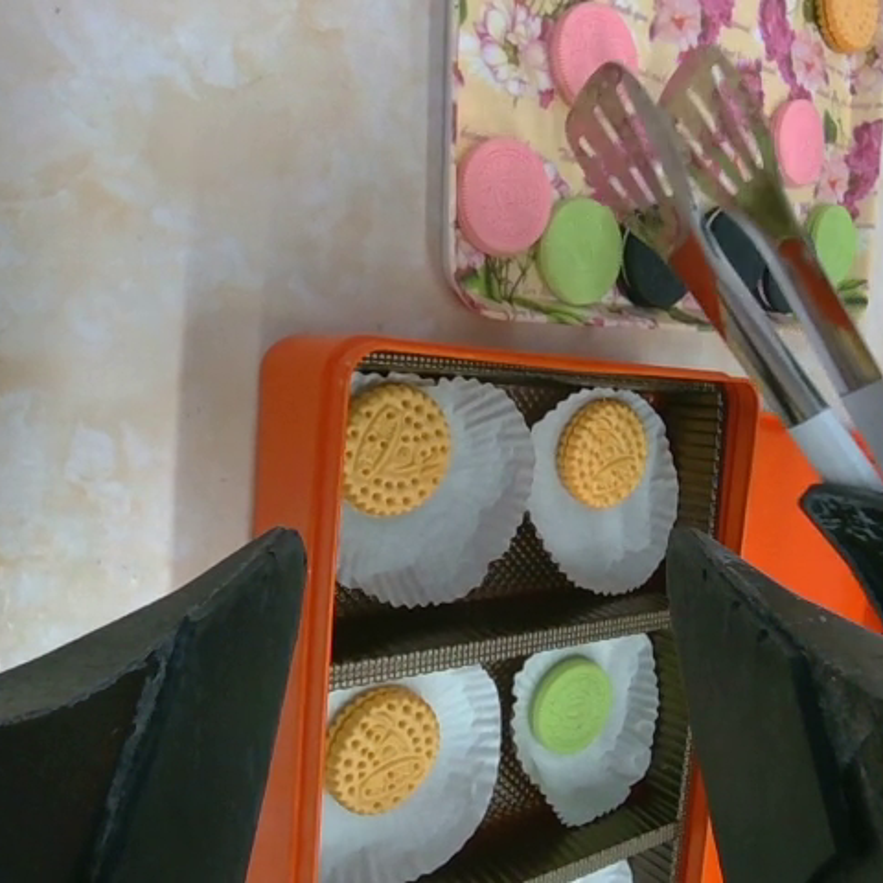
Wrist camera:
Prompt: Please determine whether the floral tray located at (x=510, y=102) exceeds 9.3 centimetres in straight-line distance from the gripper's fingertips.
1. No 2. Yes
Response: 2

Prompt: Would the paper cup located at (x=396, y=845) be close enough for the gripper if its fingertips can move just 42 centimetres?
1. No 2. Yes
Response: 2

